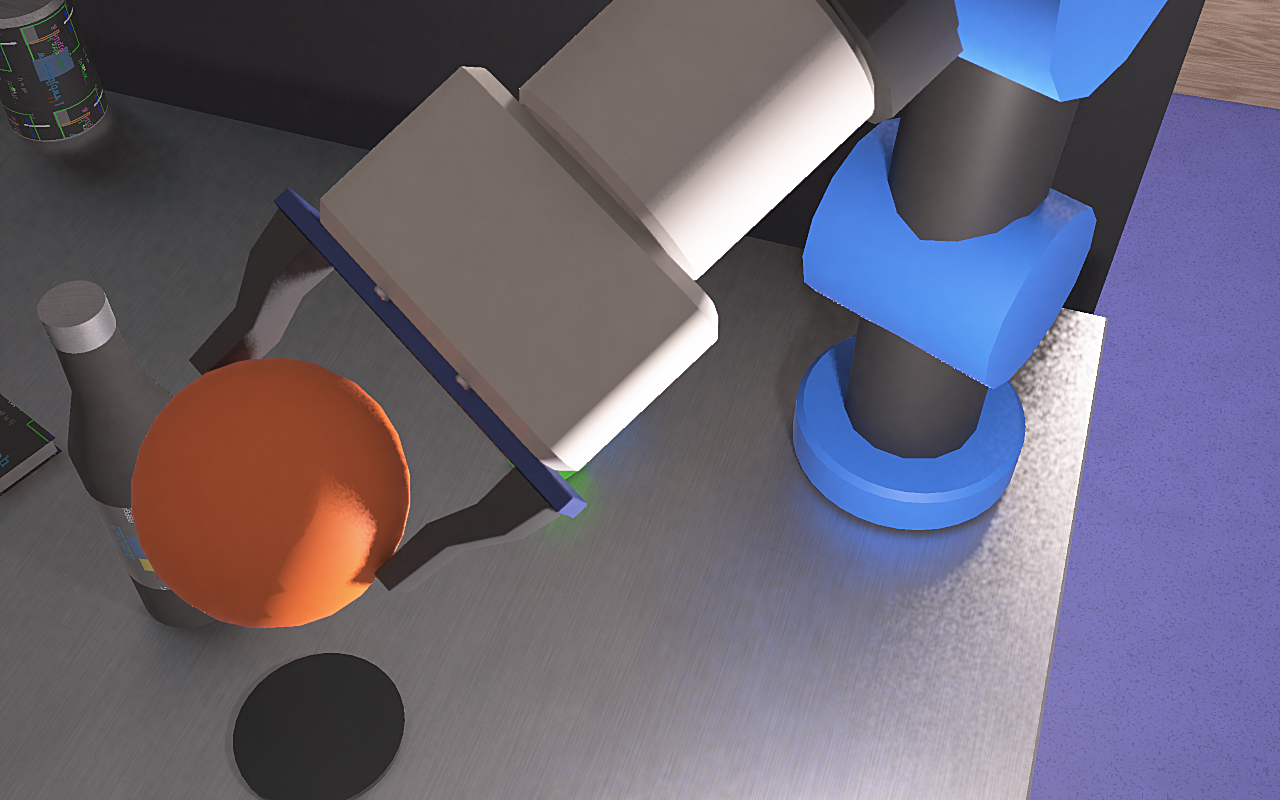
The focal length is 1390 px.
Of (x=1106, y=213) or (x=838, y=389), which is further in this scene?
(x=1106, y=213)

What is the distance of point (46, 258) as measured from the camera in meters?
0.98

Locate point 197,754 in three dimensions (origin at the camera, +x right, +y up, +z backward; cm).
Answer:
(-23.4, -18.8, -73.5)

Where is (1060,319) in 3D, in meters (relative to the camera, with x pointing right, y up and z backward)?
(0.286, 0.055, -0.943)

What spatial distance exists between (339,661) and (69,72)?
53.4cm

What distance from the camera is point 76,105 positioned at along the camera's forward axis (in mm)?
1049

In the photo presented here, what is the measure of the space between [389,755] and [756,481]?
0.900ft

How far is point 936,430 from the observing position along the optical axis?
2.626 feet

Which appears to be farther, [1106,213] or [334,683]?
[1106,213]

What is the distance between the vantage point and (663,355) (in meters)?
0.36

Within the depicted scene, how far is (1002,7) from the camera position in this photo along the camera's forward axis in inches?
13.96

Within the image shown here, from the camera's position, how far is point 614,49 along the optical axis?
360mm

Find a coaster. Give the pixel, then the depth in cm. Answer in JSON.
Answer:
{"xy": [319, 729], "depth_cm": 74.0}

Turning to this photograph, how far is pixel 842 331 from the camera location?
93.6 centimetres

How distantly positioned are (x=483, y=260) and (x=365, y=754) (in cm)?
43.7

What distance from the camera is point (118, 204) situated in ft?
3.34

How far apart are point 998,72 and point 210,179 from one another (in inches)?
30.58

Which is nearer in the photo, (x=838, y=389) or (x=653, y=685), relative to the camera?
(x=653, y=685)
